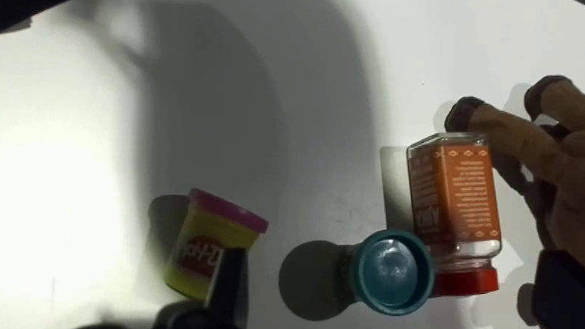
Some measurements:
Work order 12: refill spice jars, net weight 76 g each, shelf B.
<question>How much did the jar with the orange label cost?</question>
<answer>The photo can't tell.</answer>
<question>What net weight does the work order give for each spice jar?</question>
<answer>76 g</answer>
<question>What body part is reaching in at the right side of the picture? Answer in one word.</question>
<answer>Hand</answer>
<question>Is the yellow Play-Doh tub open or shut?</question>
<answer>Shut</answer>
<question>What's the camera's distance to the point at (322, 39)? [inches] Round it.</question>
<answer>15</answer>
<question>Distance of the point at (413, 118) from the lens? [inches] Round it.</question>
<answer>16</answer>
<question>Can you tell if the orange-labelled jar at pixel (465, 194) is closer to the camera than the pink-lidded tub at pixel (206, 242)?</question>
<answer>No</answer>
